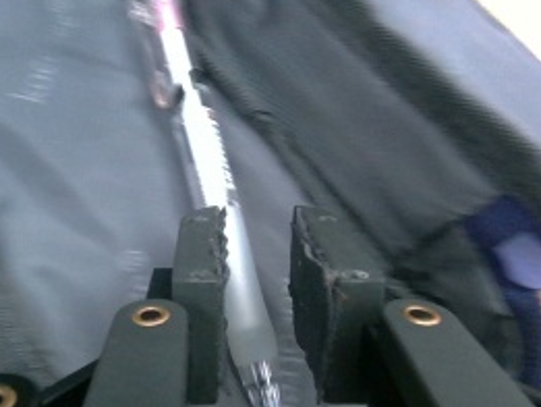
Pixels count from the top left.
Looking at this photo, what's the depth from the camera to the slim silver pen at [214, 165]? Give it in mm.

132 mm or so.

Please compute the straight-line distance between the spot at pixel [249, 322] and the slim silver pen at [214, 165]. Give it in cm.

Somewhere around 5.3 cm.

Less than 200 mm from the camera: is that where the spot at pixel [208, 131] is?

Yes

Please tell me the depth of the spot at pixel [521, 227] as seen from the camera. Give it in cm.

Its depth is about 10.8 cm.

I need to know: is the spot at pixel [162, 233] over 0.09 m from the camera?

Yes

